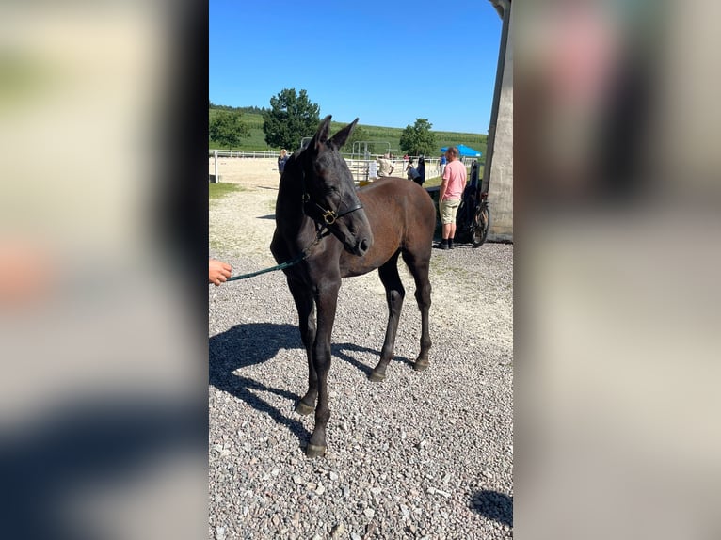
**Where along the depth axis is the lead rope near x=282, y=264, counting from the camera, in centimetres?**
241 cm.

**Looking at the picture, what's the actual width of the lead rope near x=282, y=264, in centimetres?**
2 cm.

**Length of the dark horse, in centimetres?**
144 cm.

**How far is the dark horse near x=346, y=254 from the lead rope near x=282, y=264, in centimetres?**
32 cm.

